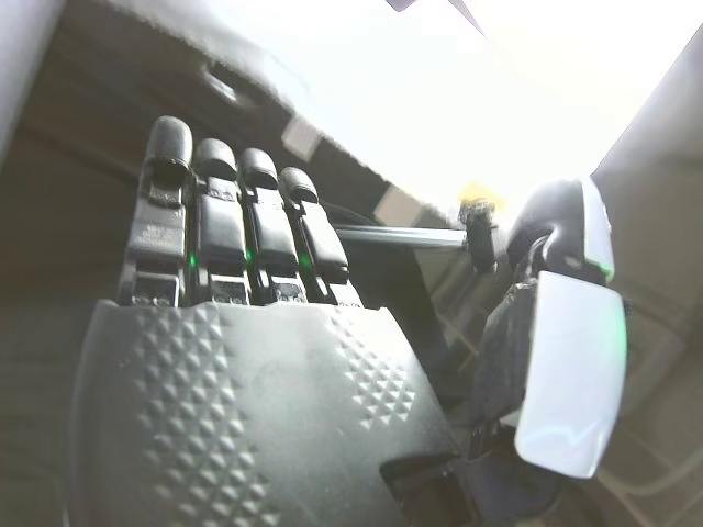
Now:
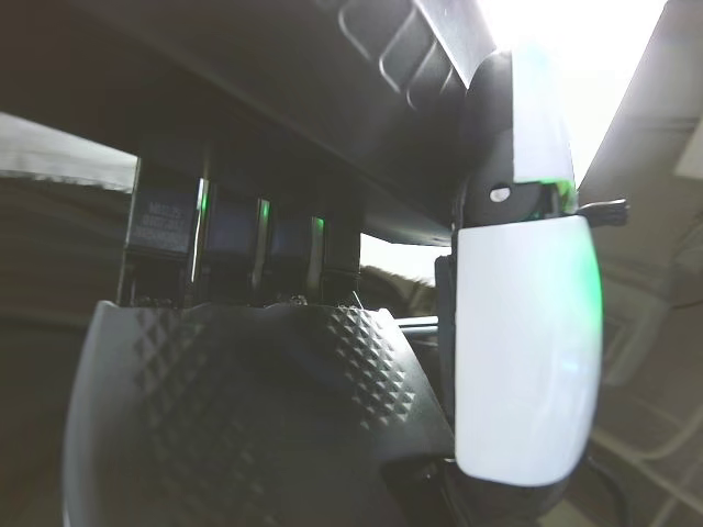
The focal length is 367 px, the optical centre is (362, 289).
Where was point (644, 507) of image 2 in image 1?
out of view
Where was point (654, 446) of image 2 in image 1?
[642, 484]
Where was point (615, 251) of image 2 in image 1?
[640, 279]
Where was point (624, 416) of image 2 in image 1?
[617, 449]
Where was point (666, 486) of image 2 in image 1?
out of view
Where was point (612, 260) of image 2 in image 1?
[635, 288]
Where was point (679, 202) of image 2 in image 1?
out of view
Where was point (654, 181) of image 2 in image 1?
[692, 217]
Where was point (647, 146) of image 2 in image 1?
[691, 181]
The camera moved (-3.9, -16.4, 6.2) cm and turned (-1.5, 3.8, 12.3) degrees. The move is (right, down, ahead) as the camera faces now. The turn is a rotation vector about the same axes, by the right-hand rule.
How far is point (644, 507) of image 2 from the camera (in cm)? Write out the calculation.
Same point in image 1: out of view, so can't triangulate
Estimated depth ≈ 161.8 cm
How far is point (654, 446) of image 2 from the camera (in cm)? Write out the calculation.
Same point in image 1: (642, 484)
Lens distortion: too large to triangulate
Estimated depth ≈ 162.7 cm
